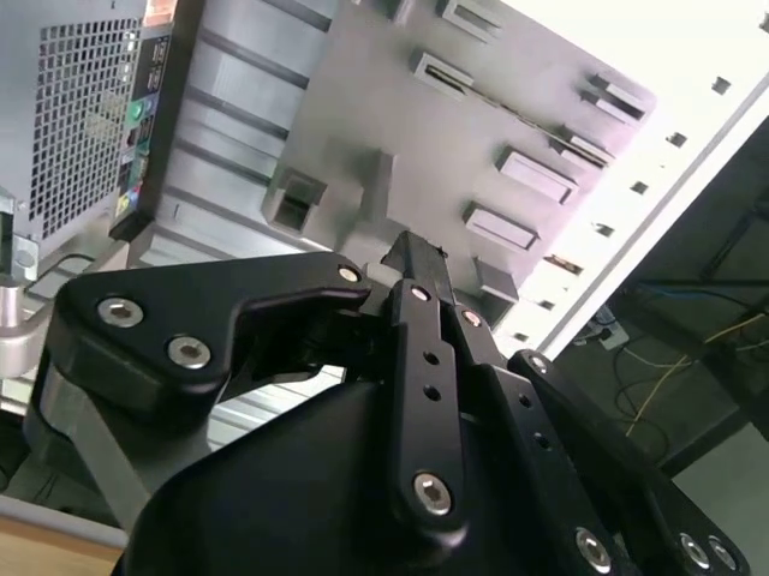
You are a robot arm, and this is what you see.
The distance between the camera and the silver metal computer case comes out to 8.2 inches.
